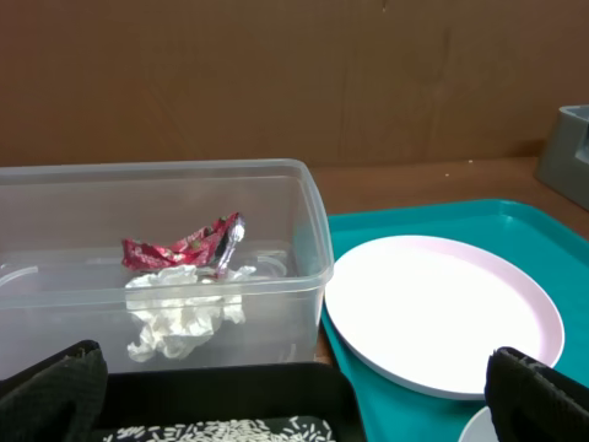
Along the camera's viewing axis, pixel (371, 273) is 37.0 centimetres out.
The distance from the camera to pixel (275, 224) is 39.1 centimetres.
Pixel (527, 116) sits 63.5 centimetres from the camera.
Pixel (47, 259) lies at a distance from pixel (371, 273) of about 31.1 centimetres.
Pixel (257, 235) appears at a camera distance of 39.7 centimetres.
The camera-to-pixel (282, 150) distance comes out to 60.0 centimetres.
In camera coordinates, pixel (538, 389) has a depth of 7.5 centimetres.
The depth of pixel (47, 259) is 38.5 centimetres.
